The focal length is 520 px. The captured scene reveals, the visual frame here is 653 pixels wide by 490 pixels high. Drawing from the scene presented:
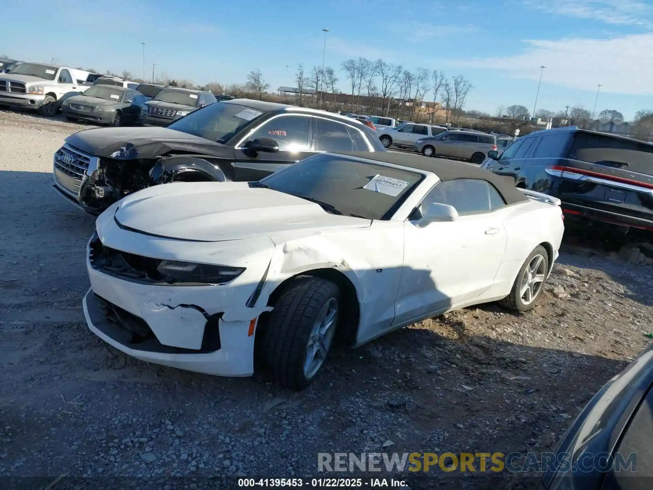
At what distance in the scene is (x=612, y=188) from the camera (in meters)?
7.69

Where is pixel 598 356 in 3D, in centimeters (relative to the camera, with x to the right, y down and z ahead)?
(246, 101, 466)

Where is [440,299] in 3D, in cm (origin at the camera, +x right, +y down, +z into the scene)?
(94, 45, 425)

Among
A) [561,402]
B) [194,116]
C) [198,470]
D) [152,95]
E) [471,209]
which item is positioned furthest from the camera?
[152,95]

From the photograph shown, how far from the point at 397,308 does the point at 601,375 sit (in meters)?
1.88

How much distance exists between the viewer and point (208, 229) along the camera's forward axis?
319cm

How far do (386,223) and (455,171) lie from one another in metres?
1.30

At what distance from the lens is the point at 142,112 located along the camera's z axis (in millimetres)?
17797

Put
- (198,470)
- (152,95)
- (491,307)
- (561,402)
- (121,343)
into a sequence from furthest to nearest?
1. (152,95)
2. (491,307)
3. (561,402)
4. (121,343)
5. (198,470)

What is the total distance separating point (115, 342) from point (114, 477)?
0.88 metres

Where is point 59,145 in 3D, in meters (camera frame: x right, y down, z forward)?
(-6.55, -2.44, 12.62)

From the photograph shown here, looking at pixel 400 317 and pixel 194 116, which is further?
pixel 194 116

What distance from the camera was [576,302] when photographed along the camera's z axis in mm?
6109

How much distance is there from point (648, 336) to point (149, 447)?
4951 mm

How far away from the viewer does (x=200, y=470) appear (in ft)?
8.61

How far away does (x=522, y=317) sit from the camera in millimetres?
5406

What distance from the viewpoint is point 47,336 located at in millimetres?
3637

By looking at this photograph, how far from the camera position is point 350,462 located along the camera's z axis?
9.30 feet

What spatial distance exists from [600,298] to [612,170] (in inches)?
95.5

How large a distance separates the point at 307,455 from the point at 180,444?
0.69 meters

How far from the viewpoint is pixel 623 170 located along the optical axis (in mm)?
7719

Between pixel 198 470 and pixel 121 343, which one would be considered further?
pixel 121 343

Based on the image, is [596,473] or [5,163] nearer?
[596,473]
